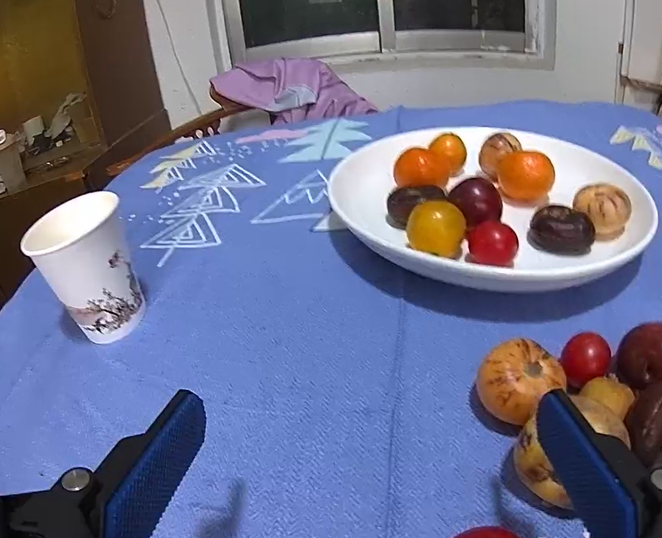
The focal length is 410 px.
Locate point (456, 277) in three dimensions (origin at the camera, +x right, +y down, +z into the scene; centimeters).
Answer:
(6.7, 0.5, 21.2)

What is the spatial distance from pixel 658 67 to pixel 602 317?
5.153 feet

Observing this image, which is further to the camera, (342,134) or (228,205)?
(342,134)

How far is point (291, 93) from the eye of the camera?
3.300ft

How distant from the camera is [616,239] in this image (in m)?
0.240

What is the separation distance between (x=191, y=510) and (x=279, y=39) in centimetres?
151.1

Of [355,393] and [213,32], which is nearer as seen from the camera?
[355,393]

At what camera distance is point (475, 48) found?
1.250 m

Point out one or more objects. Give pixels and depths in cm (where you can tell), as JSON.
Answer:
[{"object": "white plate", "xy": [370, 233]}, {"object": "paper cup", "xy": [86, 269], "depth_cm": 21.1}]

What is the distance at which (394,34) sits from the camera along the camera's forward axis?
1244mm

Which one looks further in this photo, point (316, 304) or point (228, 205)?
point (228, 205)

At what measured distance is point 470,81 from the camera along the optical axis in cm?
122.4

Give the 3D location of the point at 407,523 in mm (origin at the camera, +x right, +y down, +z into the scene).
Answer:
(28, 100, 136)

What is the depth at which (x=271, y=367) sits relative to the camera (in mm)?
213

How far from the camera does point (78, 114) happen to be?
96.1 centimetres

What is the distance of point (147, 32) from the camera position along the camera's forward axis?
1124mm

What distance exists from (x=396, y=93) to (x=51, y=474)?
136.9 centimetres

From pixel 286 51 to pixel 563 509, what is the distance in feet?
4.976
